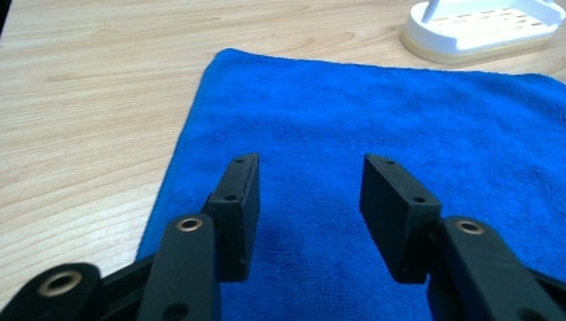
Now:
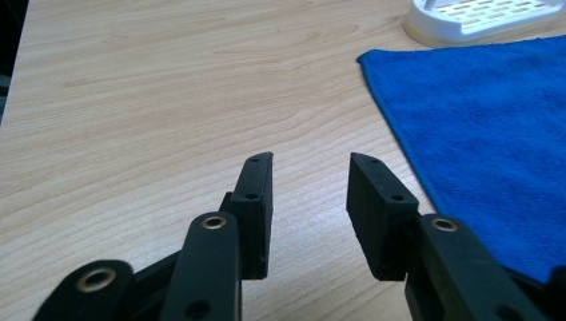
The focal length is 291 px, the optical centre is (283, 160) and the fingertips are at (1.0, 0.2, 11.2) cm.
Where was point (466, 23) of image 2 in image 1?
[463, 38]
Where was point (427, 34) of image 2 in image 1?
[423, 46]
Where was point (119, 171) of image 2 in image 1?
[97, 175]
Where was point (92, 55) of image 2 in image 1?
[79, 49]
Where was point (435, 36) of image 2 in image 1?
[431, 50]
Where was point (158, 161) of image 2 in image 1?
[139, 165]
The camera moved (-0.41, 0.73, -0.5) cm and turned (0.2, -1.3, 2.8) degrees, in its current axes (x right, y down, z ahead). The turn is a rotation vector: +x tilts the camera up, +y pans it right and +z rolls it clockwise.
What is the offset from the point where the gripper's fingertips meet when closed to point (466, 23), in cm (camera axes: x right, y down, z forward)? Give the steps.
Match in image 1: (463, 38)
Lens distortion: small
Corrected for the turn = (463, 38) rotated by (-0.2, 1.3, -2.8) degrees = (466, 29)
Shift in y = 29 − 23 = 6 px, too small to triangulate
Depth ≈ 26.7 cm
Right of the camera ≈ 17.0 cm
Down from the camera ≈ -12.8 cm
From the fingertips = (right, down, depth) − fingertips = (17.0, -12.8, 26.7) − (1.0, 0.2, 11.2) = (16.0, -13.0, 15.5) cm
Between the fingers? no
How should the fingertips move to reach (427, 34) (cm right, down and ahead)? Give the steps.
Match in image 1: (423, 46)
Lens distortion: small
Corrected for the turn = (423, 46) rotated by (-0.2, 1.3, -2.8) degrees = (425, 39)
Shift in y = 39 − 34 = 5 px, too small to triangulate
Depth ≈ 25.8 cm
Right of the camera ≈ 13.0 cm
Down from the camera ≈ -11.3 cm
From the fingertips = (right, down, depth) − fingertips = (13.0, -11.3, 25.8) − (1.0, 0.2, 11.2) = (12.0, -11.5, 14.6) cm
Between the fingers? no
